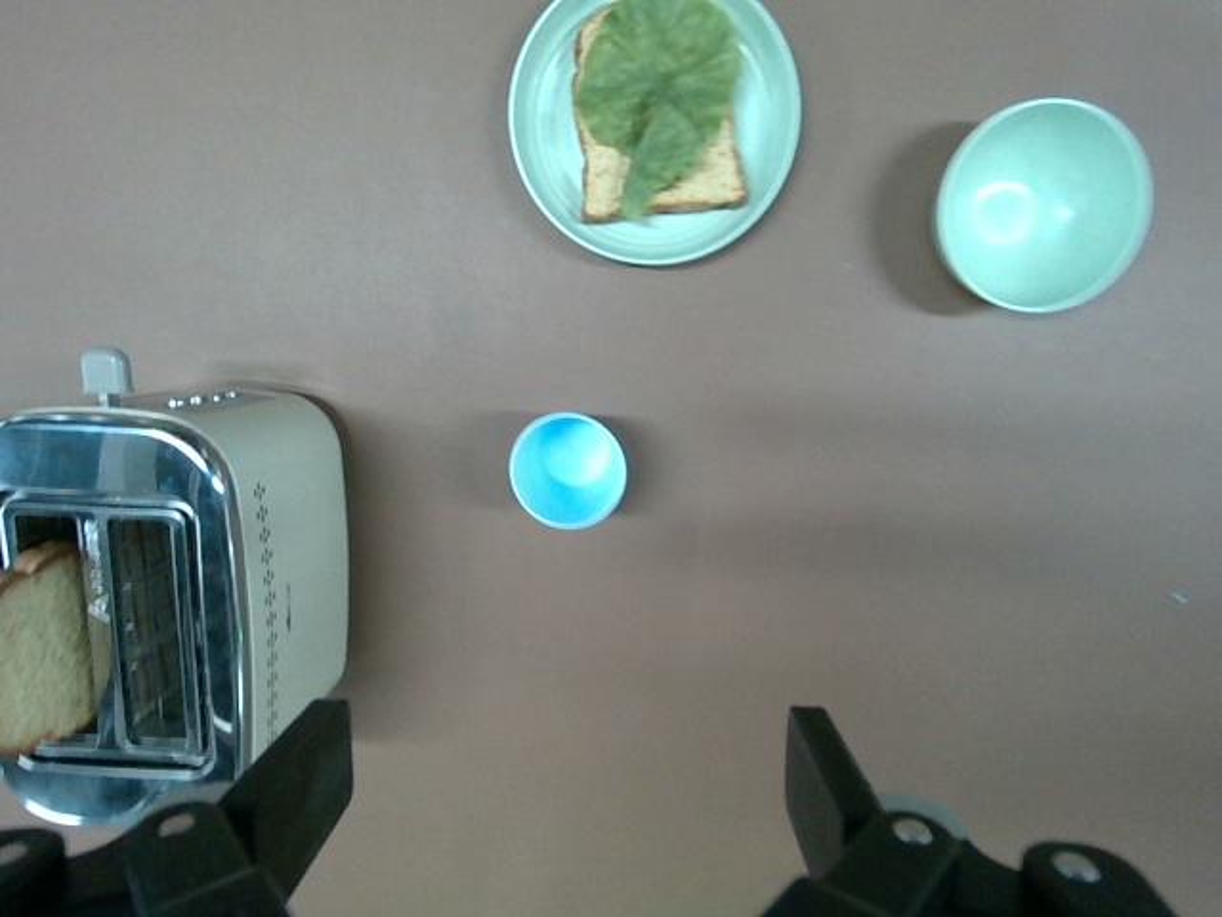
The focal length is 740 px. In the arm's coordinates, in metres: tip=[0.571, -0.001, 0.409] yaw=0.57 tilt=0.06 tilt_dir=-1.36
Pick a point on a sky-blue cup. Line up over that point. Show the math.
Sky-blue cup: at (568, 469)
Going straight down, the gripper lands at: (612, 485)
Offset right in the picture ≈ -0.036 m
Offset up in the picture ≈ 0.004 m
Picture right, in the arm's axes = (cos(yaw), sin(yaw)) = (cos(0.57), sin(0.57)) = (0.842, 0.540)
Picture up, in the arm's axes = (-sin(yaw), cos(yaw)) = (-0.540, 0.842)
Move = offset right · picture right + offset up · picture up = -0.036 · (0.842, 0.540) + 0.004 · (-0.540, 0.842) = (-0.032, -0.016) m
Target = tip + move = (0.571, -0.001) + (-0.032, -0.016) = (0.539, -0.017) m
Distance to move = √((-0.032)² + (-0.016)²) = 0.036 m
Lined up before the move (within 0.02 m)? 0.036 ≥ 0.02, so no
